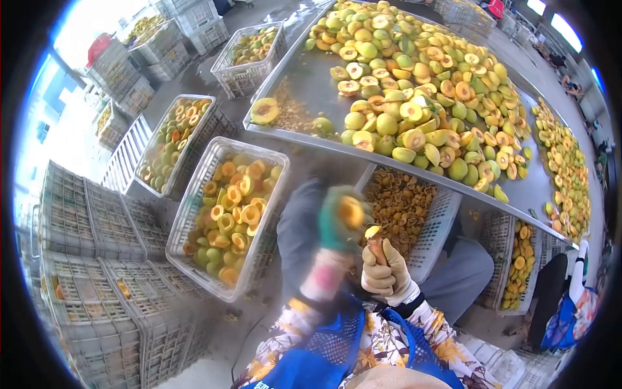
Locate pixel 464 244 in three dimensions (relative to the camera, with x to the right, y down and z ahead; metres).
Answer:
(0.495, 0.164, 0.520)

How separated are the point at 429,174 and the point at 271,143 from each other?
0.838 metres

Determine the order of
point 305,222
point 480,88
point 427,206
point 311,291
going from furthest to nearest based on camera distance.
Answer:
point 427,206 → point 480,88 → point 305,222 → point 311,291

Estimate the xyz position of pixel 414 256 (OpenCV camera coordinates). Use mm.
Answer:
(382, 236, 684)

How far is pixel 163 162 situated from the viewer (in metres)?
0.734

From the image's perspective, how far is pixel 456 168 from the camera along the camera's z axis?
45.6 centimetres

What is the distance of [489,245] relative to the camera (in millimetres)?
716

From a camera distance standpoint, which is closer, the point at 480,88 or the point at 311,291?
the point at 311,291

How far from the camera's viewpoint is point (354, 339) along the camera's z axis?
10.56 inches

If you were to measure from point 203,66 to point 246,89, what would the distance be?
2.905 ft

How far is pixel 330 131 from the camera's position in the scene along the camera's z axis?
501 millimetres

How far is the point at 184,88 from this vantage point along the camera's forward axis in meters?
1.287

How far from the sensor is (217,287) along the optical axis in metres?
0.585

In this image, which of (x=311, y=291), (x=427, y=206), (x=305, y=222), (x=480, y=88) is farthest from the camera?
(x=427, y=206)

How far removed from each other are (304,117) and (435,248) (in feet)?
1.941

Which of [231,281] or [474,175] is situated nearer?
[474,175]

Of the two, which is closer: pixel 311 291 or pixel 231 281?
pixel 311 291

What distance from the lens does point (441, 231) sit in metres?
0.595

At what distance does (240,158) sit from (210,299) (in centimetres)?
62.6

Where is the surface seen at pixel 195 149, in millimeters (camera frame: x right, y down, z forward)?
(-588, -221, 813)

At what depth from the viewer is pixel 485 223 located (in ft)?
2.598

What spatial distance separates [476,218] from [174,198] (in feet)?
5.097

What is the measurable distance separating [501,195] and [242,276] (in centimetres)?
86.7
